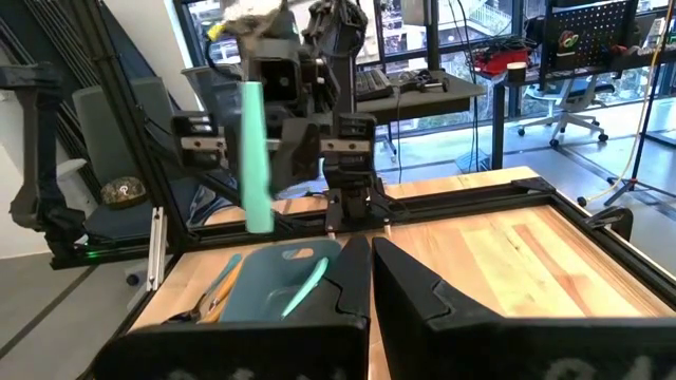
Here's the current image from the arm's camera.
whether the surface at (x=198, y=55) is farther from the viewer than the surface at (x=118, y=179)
Yes
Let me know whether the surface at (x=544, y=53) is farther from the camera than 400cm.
No
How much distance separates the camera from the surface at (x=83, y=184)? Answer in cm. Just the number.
205
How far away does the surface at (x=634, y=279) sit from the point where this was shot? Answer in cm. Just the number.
45
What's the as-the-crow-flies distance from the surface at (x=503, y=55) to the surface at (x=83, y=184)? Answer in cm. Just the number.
282
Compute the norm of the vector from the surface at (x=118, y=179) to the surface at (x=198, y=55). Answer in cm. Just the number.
201
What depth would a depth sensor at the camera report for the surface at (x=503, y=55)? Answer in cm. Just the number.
232
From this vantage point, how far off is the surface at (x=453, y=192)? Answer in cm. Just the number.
73
